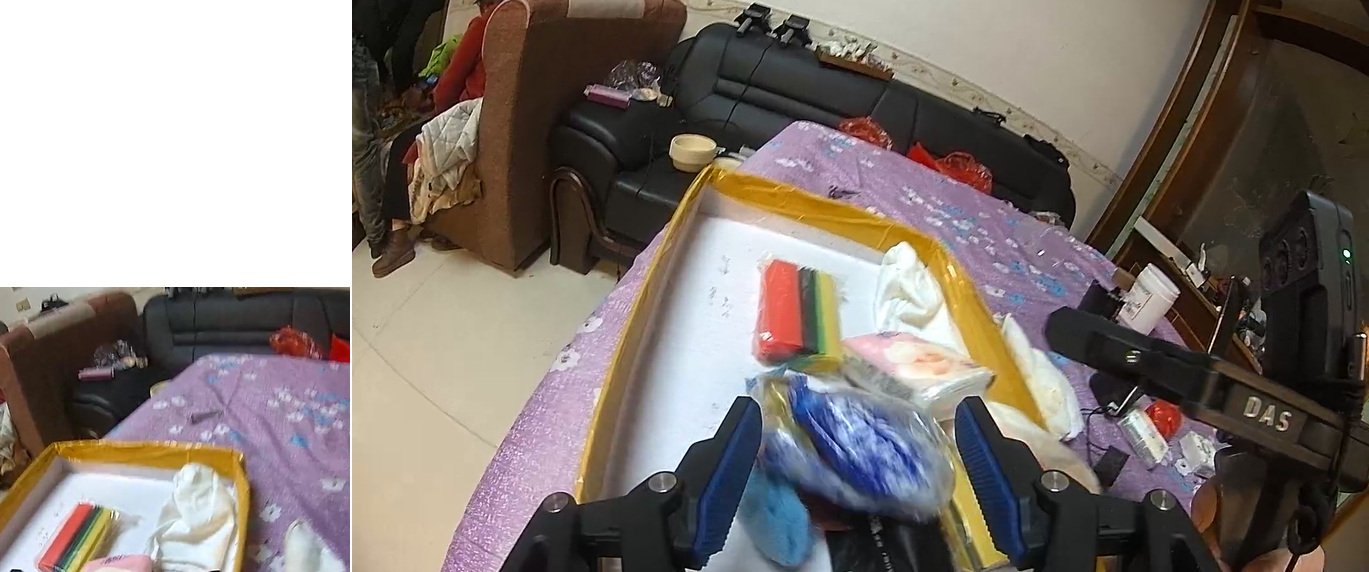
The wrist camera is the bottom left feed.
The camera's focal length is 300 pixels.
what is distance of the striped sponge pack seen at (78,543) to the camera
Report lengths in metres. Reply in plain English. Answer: The range from the camera to the striped sponge pack seen at (78,543) is 0.232 m.
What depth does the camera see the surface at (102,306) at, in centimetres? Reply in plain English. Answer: The camera sees the surface at (102,306) at a depth of 154.2 cm.
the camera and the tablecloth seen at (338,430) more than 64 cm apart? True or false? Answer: False
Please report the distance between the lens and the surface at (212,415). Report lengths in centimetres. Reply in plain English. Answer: In camera coordinates, the surface at (212,415) has a depth of 44.6 cm.
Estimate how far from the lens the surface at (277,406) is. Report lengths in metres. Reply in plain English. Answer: The range from the camera to the surface at (277,406) is 0.449 m.
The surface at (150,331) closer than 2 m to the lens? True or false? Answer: True
